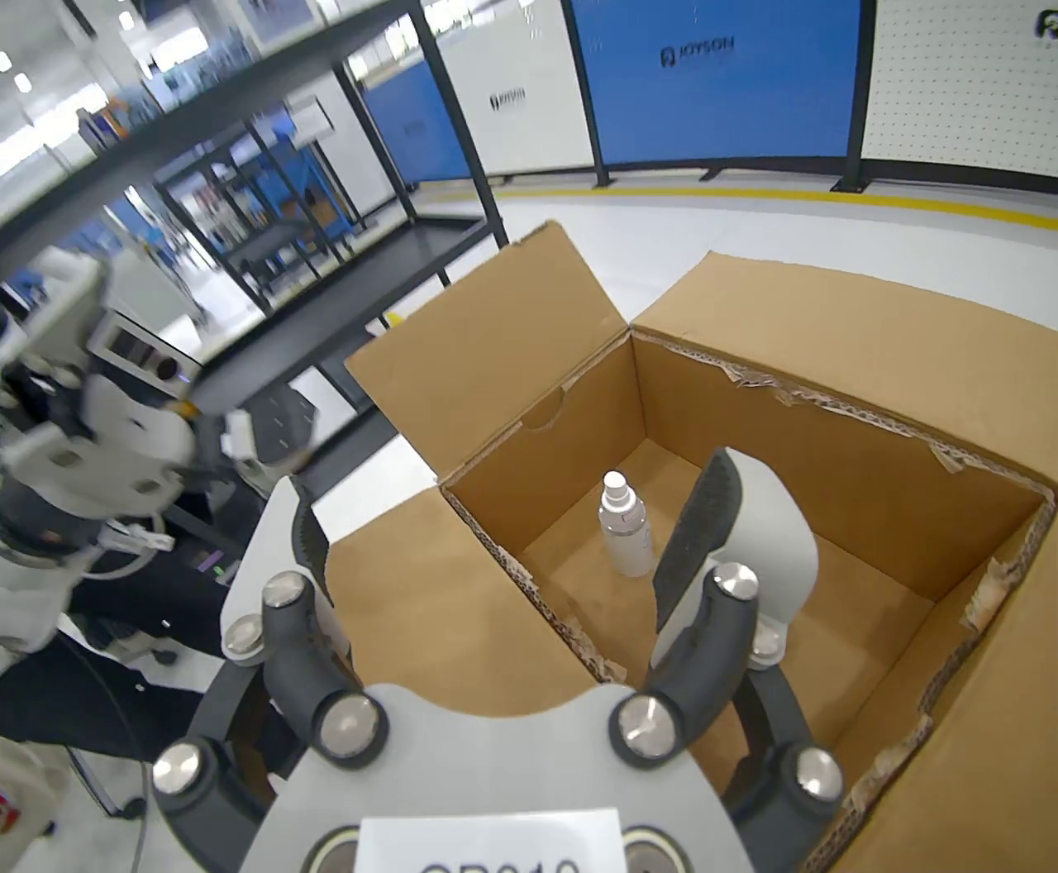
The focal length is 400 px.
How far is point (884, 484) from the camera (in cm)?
25.8
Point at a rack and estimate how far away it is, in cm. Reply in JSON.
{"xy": [331, 314], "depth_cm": 72.5}
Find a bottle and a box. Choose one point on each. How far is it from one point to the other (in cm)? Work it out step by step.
Bottle: pixel (625, 525), depth ≈ 31.2 cm
Box: pixel (826, 462), depth ≈ 28.6 cm
Gap across the image ≈ 15.5 cm
Depth gap = 31.2 − 28.6 = 2.6 cm
Straight-line distance = √(gap across the image² + depth gap²) = √(15.5² + 2.6²) = 15.7 cm
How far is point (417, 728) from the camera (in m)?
0.060
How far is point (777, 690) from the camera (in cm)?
7.5
